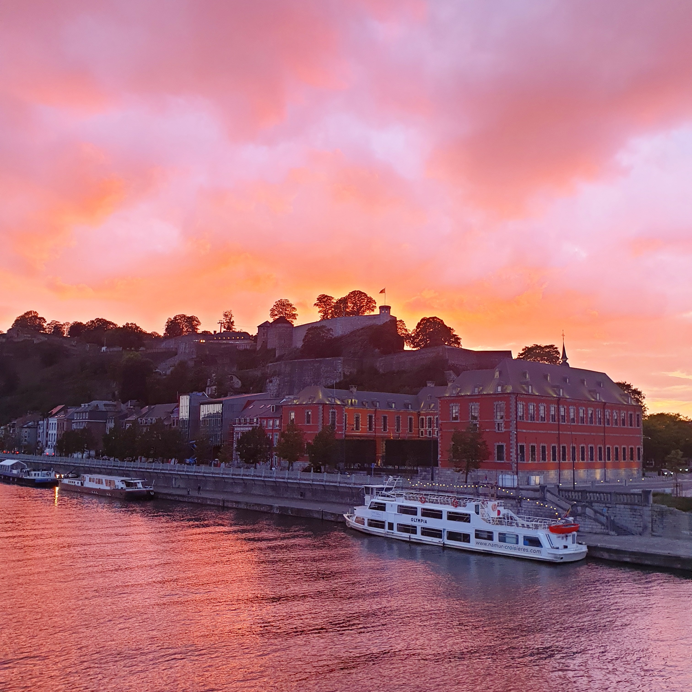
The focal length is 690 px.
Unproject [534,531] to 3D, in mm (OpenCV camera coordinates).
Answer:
(11579, 11396, 42625)

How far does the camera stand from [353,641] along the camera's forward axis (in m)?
27.2

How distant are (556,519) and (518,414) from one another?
71.9 ft

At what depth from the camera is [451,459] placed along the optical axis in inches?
2635

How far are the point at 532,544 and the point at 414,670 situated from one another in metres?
20.4

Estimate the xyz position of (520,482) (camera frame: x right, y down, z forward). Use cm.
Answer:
(1655, 1303, 6606)

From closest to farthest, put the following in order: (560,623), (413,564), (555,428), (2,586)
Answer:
1. (560,623)
2. (2,586)
3. (413,564)
4. (555,428)

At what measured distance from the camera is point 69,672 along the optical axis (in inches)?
934

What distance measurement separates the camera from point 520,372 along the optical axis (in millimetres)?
71062

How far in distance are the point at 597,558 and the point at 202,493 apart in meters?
47.7

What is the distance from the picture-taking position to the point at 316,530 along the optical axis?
54719mm

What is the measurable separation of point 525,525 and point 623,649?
17.2 metres

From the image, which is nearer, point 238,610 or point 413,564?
point 238,610

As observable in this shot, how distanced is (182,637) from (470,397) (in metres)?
48.2

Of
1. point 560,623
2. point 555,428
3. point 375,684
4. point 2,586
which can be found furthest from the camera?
point 555,428

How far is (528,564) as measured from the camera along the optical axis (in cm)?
4188

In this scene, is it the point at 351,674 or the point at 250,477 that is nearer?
the point at 351,674

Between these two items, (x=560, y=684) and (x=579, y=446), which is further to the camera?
(x=579, y=446)

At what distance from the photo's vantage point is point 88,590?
34312mm

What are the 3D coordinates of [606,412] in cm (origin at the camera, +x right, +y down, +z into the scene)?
(2980, 755, 7944)

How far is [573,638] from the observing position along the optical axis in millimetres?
28031

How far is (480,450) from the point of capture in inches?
2564

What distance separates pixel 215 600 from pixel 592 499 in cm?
2734
